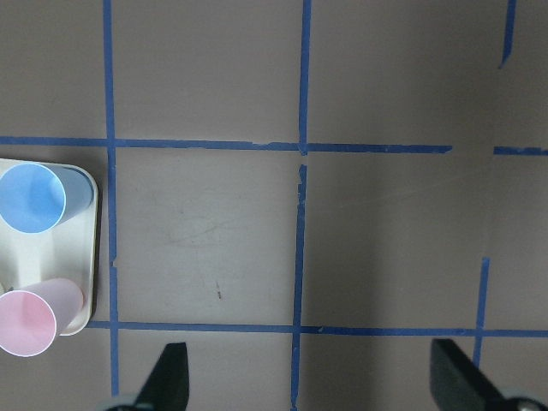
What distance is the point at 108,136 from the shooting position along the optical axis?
1.631 feet

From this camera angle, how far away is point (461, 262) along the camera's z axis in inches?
20.36

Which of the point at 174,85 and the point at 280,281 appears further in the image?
the point at 280,281

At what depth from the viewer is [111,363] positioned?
53.5 cm

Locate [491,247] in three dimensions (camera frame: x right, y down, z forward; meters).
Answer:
(0.278, 0.053, 0.515)

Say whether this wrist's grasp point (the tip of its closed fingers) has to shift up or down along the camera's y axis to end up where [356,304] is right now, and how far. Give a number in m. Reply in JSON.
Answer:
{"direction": "down", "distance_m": 0.071}

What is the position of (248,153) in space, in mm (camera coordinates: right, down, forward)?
(-35, -67, 500)

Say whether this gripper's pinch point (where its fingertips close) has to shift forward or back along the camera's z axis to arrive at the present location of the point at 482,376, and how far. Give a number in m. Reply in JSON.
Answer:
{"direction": "back", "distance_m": 0.041}

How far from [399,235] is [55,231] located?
1.453 ft

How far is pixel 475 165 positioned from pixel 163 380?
1.602 feet

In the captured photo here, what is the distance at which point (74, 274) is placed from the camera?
0.516m

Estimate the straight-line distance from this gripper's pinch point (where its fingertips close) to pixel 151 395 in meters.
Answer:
0.068

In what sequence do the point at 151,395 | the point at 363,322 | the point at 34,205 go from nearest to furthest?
1. the point at 151,395
2. the point at 34,205
3. the point at 363,322

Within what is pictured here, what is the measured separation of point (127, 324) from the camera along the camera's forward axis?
0.529 metres

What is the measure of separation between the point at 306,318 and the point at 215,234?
6.44 inches

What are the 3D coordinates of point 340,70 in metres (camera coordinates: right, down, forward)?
(0.078, -0.167, 0.486)

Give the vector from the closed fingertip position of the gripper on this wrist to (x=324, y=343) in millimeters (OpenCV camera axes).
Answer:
(51, 125, 371)

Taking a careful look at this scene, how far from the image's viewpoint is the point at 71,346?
532 mm

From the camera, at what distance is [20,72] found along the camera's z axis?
48.7 cm

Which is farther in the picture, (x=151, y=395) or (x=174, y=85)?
(x=174, y=85)

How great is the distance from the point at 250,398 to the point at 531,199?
0.453m

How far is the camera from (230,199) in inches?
19.96

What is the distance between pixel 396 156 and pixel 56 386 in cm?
54.8

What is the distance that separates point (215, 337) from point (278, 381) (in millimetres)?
105

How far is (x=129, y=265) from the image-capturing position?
1.701 feet

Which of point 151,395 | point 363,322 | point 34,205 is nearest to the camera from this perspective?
point 151,395

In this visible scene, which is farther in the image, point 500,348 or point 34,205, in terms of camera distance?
point 500,348
